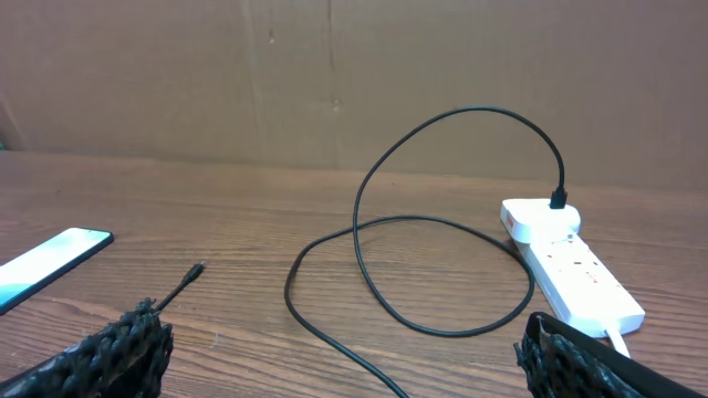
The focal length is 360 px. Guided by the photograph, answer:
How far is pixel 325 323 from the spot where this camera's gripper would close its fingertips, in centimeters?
24.6

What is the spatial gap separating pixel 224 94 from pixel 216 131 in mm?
75

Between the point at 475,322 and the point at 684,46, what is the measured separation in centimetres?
46.6

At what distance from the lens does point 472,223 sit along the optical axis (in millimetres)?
469

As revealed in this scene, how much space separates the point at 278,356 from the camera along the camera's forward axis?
0.971ft

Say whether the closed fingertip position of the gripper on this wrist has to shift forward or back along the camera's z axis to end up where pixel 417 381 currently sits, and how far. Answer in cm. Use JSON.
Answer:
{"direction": "forward", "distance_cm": 17.7}

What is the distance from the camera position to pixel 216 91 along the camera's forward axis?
0.640 meters

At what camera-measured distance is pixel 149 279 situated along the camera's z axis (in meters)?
0.388

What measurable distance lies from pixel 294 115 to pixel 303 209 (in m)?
0.195

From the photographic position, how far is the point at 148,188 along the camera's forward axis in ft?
1.964

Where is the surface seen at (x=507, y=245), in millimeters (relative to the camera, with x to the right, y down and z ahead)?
(180, 56, 413)

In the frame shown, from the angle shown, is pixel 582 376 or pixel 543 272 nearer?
pixel 582 376

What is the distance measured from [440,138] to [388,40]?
174 mm

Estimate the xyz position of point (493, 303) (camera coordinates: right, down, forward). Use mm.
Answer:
(136, 101, 340)

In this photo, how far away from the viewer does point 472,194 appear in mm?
543

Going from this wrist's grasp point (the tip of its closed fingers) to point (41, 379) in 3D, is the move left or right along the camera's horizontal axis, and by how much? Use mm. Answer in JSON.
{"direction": "left", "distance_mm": 51}

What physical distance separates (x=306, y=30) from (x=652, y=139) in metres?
0.540

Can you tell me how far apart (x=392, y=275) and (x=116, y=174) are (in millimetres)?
572

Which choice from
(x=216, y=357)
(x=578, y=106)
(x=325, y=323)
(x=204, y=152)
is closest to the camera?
(x=216, y=357)

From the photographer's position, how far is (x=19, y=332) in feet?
1.078

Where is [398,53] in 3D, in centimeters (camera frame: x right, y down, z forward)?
(7.2, -21.8, 54.2)

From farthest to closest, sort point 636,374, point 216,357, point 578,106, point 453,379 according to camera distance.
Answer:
point 578,106 → point 216,357 → point 453,379 → point 636,374

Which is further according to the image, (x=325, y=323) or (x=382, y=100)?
(x=382, y=100)

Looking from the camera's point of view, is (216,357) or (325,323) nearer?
(216,357)

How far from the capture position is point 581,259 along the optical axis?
0.353 meters

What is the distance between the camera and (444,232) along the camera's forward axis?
0.452 meters

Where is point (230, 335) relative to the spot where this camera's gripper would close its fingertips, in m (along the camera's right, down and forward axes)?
(-0.106, 0.088, 0.222)
